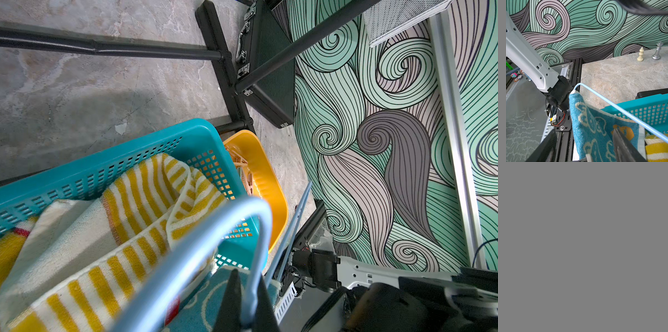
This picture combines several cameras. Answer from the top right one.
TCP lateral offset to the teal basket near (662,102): 19.0 cm to the right
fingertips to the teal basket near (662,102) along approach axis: 11.6 cm
